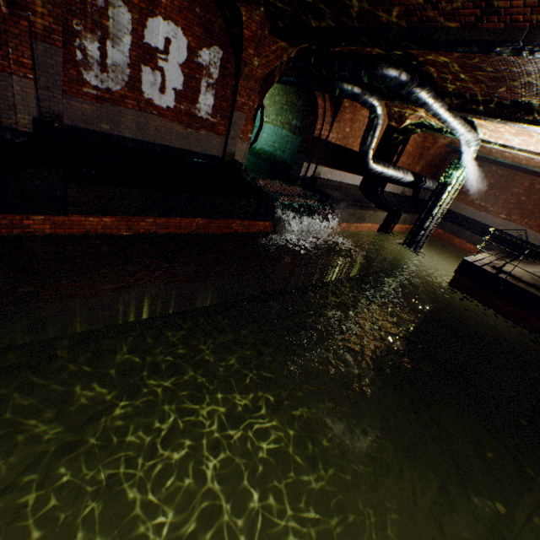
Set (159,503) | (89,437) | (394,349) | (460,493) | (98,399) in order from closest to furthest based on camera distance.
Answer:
1. (159,503)
2. (89,437)
3. (98,399)
4. (460,493)
5. (394,349)

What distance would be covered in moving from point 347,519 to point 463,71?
11.4m

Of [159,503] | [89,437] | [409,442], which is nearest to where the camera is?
[159,503]

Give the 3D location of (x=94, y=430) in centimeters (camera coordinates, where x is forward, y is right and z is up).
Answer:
(648, -422, -386)

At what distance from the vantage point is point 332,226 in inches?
492

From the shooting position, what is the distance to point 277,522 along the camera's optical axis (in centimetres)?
618

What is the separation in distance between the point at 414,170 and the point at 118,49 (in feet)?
60.3

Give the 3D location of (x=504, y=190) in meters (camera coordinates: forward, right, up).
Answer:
(19.02, 16.49, 5.62)

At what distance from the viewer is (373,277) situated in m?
18.4

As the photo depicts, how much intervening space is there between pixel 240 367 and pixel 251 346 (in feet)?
3.31

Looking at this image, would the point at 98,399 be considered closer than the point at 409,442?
Yes

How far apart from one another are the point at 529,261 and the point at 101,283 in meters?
19.3

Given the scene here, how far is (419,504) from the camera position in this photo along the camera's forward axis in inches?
280

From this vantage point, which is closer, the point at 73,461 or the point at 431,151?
the point at 73,461

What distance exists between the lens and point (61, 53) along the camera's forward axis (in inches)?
233

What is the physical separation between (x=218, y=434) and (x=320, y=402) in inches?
147

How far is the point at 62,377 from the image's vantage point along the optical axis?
6.91 meters

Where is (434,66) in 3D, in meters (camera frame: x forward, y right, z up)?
(7.05, 4.28, 5.32)

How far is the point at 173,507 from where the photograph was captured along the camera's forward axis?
5.85 metres

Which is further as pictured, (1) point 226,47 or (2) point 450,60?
(1) point 226,47

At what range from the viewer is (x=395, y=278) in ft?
49.6

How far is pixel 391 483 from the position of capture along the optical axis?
24.5 feet

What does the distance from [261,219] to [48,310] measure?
647 cm
